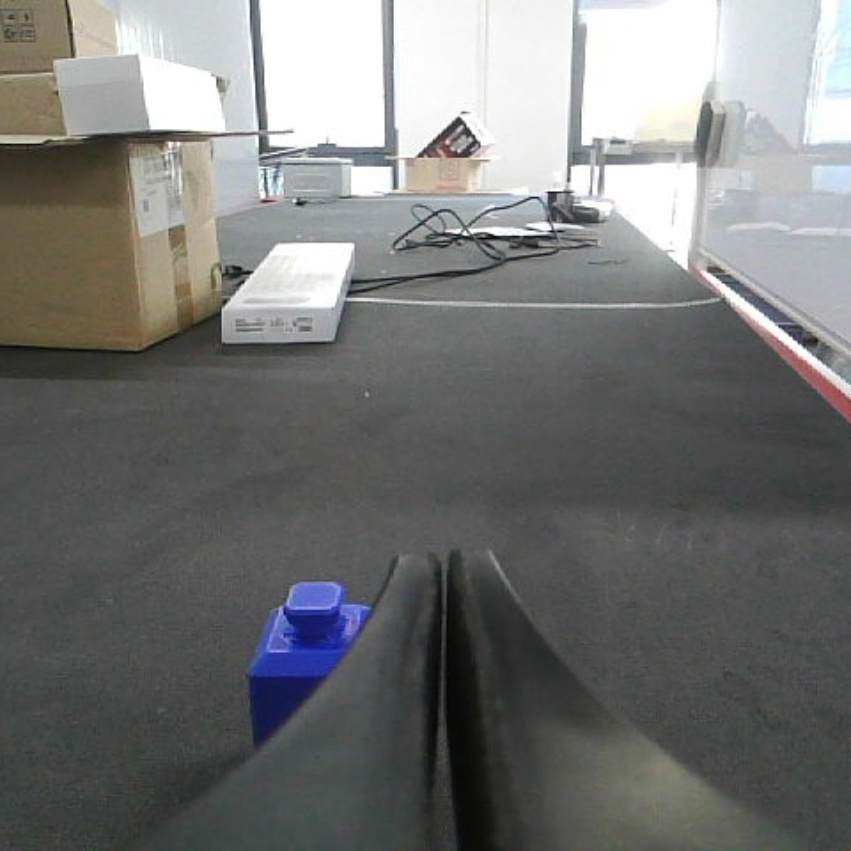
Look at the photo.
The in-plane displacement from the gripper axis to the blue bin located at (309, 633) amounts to 0.047 m left and 0.131 m down.
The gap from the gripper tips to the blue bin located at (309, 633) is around 0.224 m.
